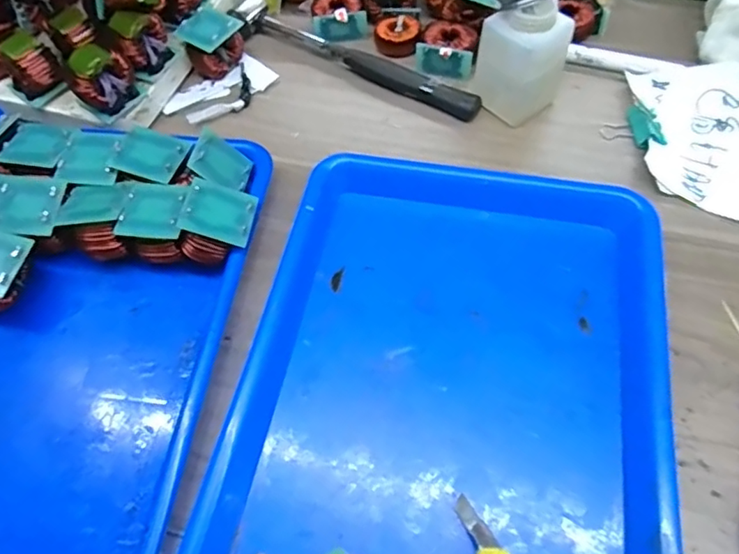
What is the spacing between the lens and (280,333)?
365 millimetres

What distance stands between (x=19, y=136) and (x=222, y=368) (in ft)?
0.827

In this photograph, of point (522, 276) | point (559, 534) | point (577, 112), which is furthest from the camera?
point (577, 112)

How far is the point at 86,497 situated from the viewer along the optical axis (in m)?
0.337

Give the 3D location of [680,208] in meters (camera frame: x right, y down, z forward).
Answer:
(0.239, -0.053, 0.427)

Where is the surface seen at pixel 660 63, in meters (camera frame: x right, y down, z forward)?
(0.261, -0.192, 0.494)

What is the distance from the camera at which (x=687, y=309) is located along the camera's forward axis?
37.9 centimetres

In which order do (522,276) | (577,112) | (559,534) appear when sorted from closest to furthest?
1. (559,534)
2. (522,276)
3. (577,112)

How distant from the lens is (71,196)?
40.3 cm

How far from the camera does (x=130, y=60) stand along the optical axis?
1.518 ft

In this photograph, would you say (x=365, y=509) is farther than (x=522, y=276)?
No

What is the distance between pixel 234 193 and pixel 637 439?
30.2cm

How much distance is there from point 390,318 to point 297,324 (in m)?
0.065

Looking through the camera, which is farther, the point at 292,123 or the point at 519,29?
the point at 292,123

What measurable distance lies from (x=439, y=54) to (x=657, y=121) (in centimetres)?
19.5

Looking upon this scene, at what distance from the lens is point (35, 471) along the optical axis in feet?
1.138

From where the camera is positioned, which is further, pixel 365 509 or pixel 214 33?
pixel 214 33

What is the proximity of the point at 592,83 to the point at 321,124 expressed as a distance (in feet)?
0.806

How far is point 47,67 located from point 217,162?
0.613 feet

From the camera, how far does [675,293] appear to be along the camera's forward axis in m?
0.383

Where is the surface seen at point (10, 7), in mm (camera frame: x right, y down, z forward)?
(-310, -233, 470)

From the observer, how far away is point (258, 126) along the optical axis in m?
0.491

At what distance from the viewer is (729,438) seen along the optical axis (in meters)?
0.337
